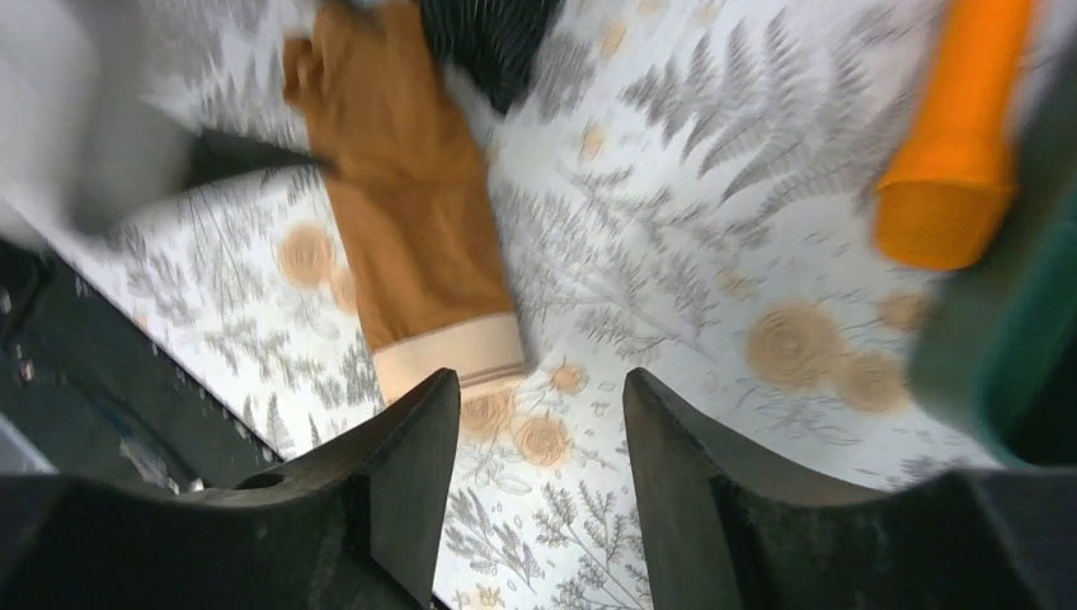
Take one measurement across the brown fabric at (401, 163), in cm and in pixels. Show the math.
True size ≈ 8.8 cm
Opposite edges: (327, 188), (473, 139)
Apparent size = √((473 − 327)² + (188 − 139)²) = 154 px
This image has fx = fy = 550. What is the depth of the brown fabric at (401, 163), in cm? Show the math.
Depth = focal length × true size / apparent size = 550 × 8.8 / 154 = 31.4 cm
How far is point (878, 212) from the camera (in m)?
0.250
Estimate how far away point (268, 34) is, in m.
0.358
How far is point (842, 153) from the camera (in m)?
0.277
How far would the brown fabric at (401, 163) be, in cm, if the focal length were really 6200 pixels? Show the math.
Depth = focal length × true size / apparent size = 6200 × 8.8 / 154 = 354.3 cm
